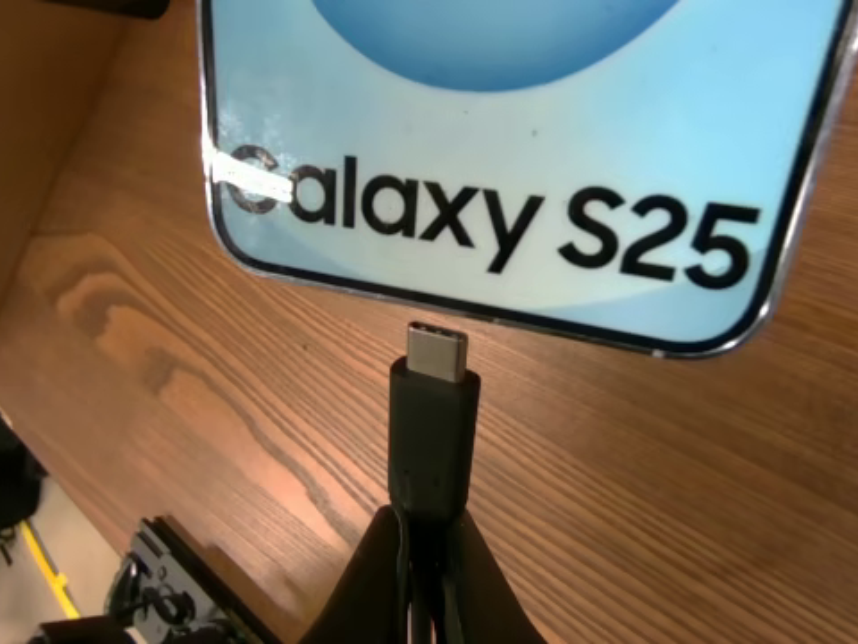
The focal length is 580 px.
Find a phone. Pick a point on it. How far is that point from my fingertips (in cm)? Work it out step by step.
Where the fingertips would meet: pixel (424, 533), depth ≈ 9.5 cm
Phone: pixel (512, 161), depth ≈ 6.8 cm
Forward = object depth - fingertip depth = 6.8 - 9.5 = -2.7 cm
Right of the fingertips ≈ 1.0 cm
Down from the fingertips ≈ -5.3 cm
Total distance = sqrt(forward^2 + right^2 + down^2) = sqrt((-2.7)^2 + 1.0^2 + (-5.3)^2) = 6.0 cm
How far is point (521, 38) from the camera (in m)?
0.064
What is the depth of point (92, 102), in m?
0.699
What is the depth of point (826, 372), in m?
0.301
